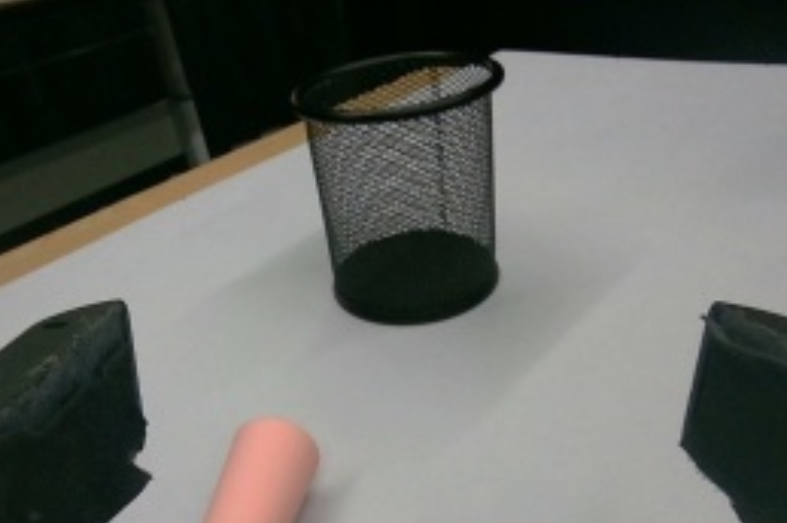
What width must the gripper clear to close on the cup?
77 millimeters.
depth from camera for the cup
268 millimeters.
